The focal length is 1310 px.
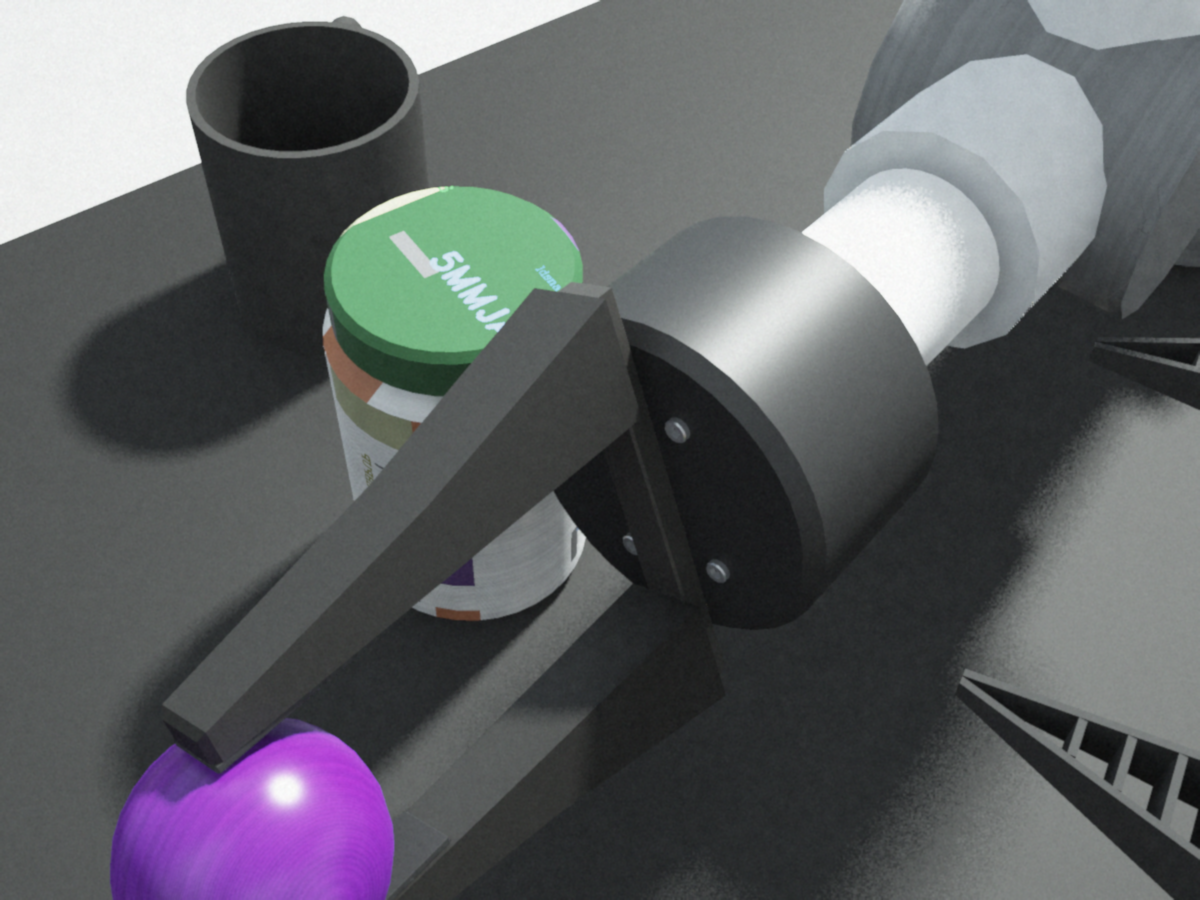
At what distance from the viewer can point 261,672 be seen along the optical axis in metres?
0.19

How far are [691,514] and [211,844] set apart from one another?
11.0 centimetres

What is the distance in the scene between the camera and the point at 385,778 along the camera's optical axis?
0.35 meters

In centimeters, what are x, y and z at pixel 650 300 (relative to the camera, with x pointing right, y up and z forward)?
(0.9, 2.8, 24.4)

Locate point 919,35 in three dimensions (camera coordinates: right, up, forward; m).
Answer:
(0.081, 0.105, 0.333)

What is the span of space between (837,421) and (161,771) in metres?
0.13

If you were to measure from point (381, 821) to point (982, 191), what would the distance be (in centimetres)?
19.1

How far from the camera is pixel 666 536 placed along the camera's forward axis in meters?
0.26

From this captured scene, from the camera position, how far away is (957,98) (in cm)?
30.9

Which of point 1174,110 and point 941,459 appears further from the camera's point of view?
point 941,459

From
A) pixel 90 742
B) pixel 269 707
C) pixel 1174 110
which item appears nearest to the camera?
pixel 269 707

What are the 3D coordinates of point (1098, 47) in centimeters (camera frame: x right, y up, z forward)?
(12.0, 9.7, 31.5)

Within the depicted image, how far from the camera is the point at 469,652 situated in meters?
0.38

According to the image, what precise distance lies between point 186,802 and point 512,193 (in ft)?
1.15

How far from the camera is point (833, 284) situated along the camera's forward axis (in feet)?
0.81

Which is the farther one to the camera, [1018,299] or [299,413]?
[299,413]

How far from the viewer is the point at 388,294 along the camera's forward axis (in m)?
0.31

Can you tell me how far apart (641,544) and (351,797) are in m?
0.09

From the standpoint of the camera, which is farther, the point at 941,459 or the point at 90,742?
the point at 941,459

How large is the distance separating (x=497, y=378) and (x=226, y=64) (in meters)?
0.25

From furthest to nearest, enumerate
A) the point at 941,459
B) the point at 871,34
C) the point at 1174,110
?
the point at 871,34
the point at 941,459
the point at 1174,110

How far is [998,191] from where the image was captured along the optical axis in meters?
0.29

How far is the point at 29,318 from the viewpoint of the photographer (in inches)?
17.97
